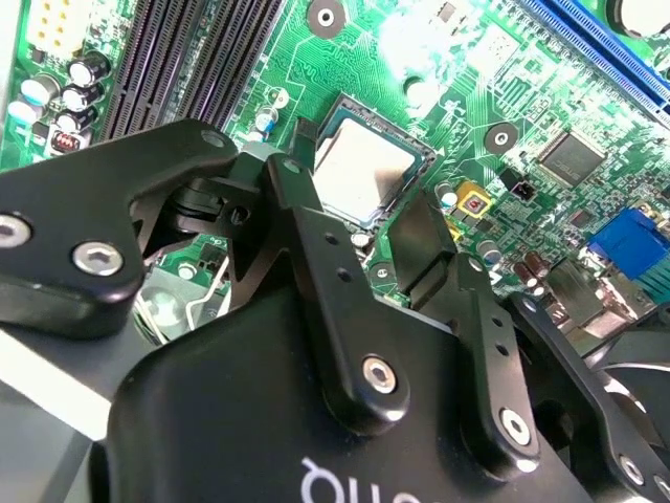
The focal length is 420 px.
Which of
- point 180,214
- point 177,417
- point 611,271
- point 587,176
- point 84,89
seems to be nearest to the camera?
point 177,417

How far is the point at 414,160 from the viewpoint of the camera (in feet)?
0.494

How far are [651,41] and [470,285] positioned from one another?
101mm

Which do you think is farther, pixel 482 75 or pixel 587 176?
pixel 587 176

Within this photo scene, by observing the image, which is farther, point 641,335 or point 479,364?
point 641,335

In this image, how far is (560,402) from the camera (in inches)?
4.19

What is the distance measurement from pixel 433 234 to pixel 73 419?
0.345ft

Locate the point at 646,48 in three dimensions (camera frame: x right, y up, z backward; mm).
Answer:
(101, 65, -132)

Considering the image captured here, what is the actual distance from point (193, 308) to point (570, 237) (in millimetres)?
177

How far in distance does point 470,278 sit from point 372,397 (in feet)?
0.208

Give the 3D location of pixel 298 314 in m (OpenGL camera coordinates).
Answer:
(-0.006, -0.012, -0.078)

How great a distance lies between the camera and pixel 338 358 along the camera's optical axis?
67 millimetres

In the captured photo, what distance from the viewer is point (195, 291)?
20.6 cm

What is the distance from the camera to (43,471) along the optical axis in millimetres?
197

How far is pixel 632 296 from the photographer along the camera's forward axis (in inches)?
6.69

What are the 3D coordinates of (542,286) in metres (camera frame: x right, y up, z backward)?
(0.092, -0.016, -0.180)

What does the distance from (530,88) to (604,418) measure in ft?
0.342

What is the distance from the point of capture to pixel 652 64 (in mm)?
135

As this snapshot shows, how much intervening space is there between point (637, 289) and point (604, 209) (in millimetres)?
36

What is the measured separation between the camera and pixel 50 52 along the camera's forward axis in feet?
0.431

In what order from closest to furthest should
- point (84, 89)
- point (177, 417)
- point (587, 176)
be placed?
1. point (177, 417)
2. point (84, 89)
3. point (587, 176)

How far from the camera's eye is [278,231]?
9.5 centimetres
